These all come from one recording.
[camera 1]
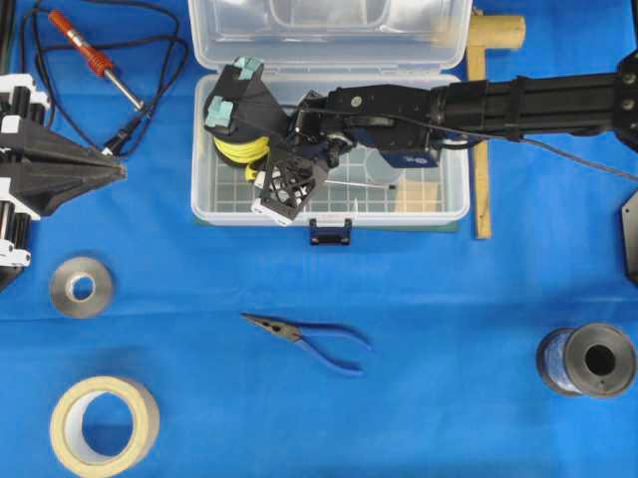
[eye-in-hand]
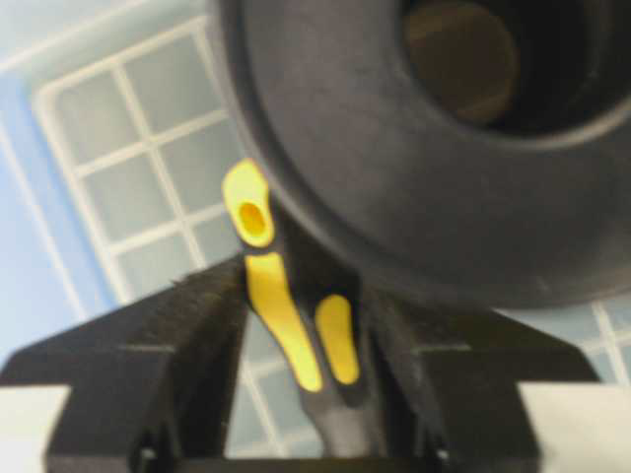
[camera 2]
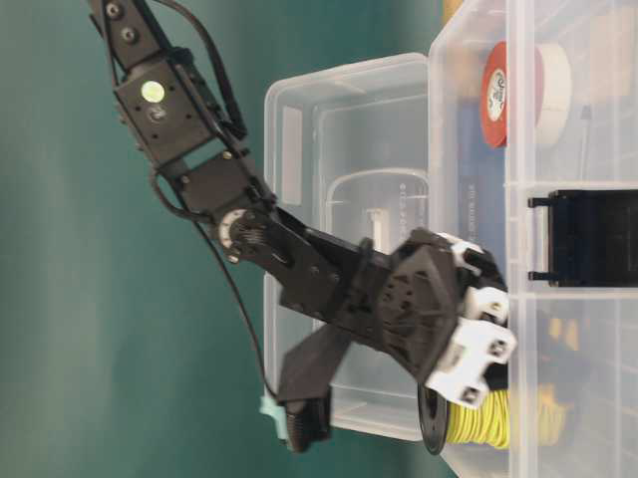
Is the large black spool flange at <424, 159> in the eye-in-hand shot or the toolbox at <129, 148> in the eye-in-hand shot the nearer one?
The large black spool flange.

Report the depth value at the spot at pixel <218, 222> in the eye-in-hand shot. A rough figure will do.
7 inches.

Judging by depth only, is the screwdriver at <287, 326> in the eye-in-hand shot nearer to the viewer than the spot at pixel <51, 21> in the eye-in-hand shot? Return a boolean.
True

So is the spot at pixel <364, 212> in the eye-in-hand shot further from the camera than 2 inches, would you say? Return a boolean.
True

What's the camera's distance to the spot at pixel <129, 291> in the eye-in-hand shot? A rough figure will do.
8 inches.

